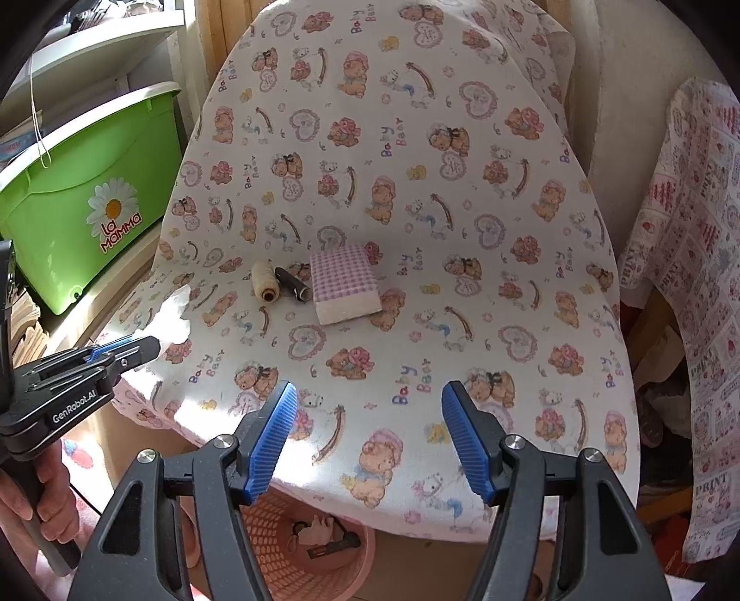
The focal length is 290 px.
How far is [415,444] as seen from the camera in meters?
0.155

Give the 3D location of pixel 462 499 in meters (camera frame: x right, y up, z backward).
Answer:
(0.051, -0.104, -0.126)

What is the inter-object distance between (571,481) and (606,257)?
0.270 meters

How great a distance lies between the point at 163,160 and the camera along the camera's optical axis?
0.385 m

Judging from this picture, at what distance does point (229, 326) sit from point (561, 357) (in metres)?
0.286

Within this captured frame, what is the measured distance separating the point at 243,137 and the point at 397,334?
10.86 inches

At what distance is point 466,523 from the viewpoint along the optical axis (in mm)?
116

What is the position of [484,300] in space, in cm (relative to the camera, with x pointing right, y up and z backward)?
(10.0, 1.0, -23.6)

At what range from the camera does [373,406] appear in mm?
176

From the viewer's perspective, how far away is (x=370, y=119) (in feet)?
0.723

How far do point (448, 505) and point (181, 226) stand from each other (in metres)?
0.427

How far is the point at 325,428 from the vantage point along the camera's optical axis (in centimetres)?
16.8

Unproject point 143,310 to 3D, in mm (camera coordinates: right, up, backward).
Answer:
(-285, 1, -274)

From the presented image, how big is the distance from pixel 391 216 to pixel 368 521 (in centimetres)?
26.2

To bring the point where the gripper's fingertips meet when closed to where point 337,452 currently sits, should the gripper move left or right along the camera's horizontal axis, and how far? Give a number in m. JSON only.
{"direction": "left", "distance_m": 0.020}

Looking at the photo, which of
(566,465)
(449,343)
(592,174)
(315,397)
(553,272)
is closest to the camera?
(566,465)

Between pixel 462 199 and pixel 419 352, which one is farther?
pixel 462 199

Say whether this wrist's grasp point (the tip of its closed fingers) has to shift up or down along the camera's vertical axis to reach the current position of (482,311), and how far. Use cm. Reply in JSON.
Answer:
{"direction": "up", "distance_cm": 3.6}

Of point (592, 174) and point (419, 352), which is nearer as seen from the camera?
point (419, 352)

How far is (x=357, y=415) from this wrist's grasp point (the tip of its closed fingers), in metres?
0.052

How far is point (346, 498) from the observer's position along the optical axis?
0.136m

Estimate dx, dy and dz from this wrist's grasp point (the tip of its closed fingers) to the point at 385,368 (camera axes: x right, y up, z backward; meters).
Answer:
(0.010, -0.003, -0.067)

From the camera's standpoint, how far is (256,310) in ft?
0.827

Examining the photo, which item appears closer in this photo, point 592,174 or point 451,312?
point 451,312

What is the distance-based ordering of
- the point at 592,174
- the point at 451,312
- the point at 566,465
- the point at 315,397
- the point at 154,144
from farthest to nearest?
the point at 154,144, the point at 592,174, the point at 451,312, the point at 315,397, the point at 566,465

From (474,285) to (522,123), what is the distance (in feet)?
0.520

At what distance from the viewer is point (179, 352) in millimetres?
222
